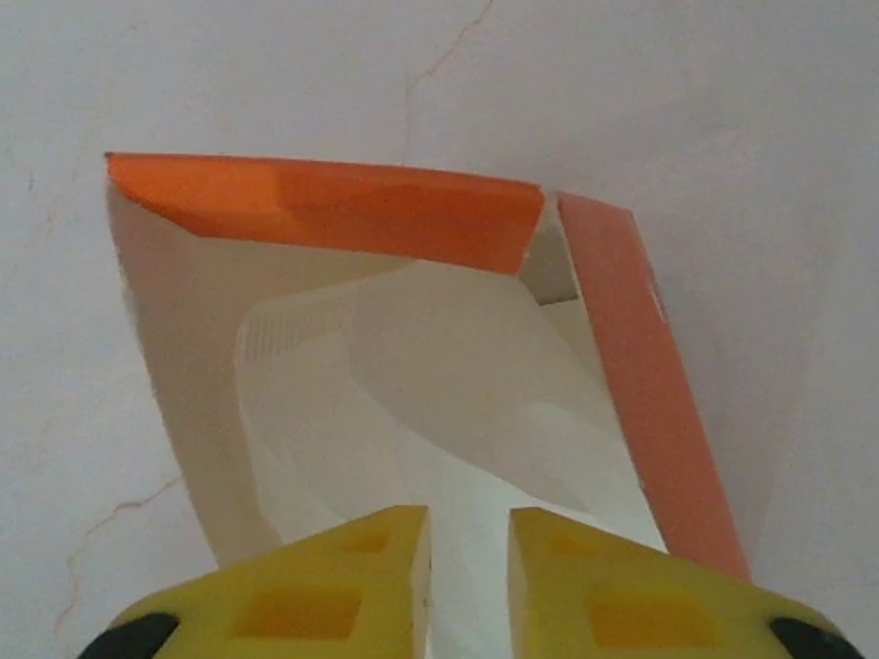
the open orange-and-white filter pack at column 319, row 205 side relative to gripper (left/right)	Left.
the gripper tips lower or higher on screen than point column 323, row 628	Higher.
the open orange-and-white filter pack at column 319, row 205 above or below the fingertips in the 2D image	Above.
